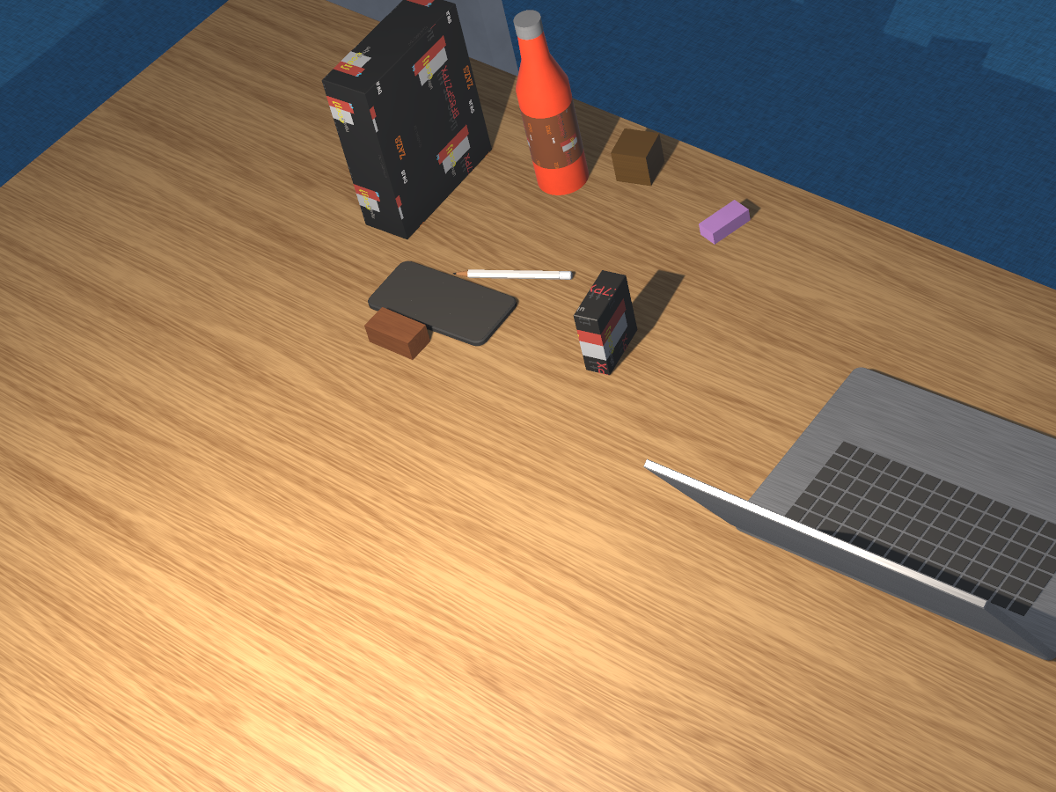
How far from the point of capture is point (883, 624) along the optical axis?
2.40 meters

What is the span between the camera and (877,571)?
2.27 m

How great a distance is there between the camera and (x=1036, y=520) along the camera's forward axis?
244.2 cm

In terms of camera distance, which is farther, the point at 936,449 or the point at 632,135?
the point at 632,135

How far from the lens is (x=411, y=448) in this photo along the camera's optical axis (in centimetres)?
267.5

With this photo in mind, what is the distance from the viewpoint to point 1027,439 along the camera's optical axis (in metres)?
2.52

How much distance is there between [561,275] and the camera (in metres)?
2.81

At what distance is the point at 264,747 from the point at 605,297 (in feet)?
1.94

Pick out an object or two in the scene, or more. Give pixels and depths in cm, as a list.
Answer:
- laptop (915,506): 248.1 cm
- block (637,157): 286.6 cm

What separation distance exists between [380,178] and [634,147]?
288mm

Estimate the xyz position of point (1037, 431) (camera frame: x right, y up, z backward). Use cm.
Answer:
(50.6, -3.5, -253.6)

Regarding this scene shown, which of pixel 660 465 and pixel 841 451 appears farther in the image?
pixel 841 451

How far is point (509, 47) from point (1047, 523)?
67.78 inches

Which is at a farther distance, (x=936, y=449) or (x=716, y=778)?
(x=936, y=449)

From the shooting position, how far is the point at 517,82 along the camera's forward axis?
111.12 inches

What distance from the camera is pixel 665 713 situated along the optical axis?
2380mm

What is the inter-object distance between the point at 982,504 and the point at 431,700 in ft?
1.85

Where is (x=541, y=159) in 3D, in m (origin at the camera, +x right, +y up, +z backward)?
(0.015, 0.266, -2.876)
